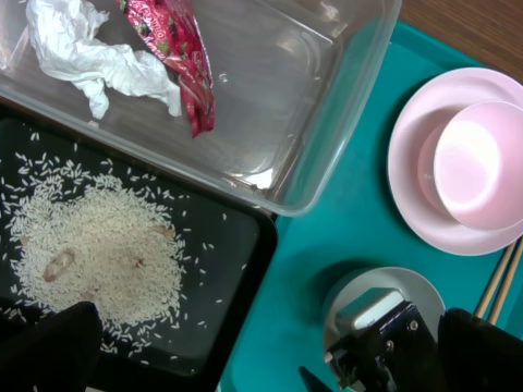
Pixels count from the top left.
<question>how far till the fingertips are even with the pink bowl at (484, 162)
Tell me briefly.</question>
<answer>Around 27 centimeters to go.</answer>
<question>How much lateral travel brings the tool tip in line with the pink bowl at (484, 162)? Tell me briefly.</question>
<answer>From here, 22 centimeters right.</answer>
<question>Is the pale-pink plate at (467, 86) positioned less than 23 centimeters from the arm's fingertips?</question>
<answer>no</answer>
